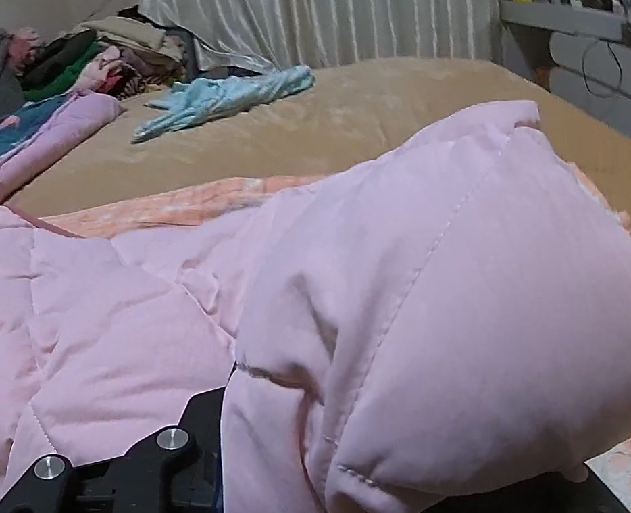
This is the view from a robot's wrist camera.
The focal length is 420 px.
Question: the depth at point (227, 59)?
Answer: It's roughly 2330mm from the lens.

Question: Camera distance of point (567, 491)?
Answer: The camera is 57mm from point (567, 491).

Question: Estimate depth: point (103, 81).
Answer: Somewhere near 1636mm.

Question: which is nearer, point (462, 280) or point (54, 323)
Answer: Point (462, 280) is closer to the camera.

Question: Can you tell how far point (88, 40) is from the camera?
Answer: Its depth is about 1695mm.

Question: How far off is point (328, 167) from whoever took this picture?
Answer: 613mm.

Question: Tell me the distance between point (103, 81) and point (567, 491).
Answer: 2078mm

